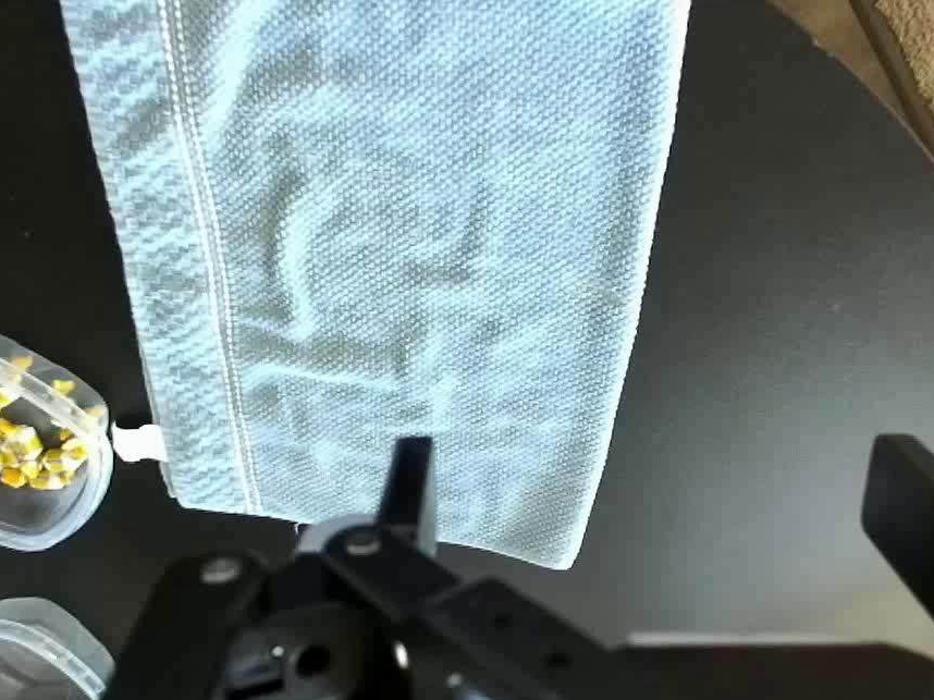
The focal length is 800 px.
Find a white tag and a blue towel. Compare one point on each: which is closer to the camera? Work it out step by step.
White tag: at (138, 444), depth ≈ 61.2 cm
Blue towel: at (380, 161), depth ≈ 46.7 cm
Depths: 46.7 < 61.2
Closer: blue towel
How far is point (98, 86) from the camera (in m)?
0.45
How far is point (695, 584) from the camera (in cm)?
66.6
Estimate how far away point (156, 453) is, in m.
0.62
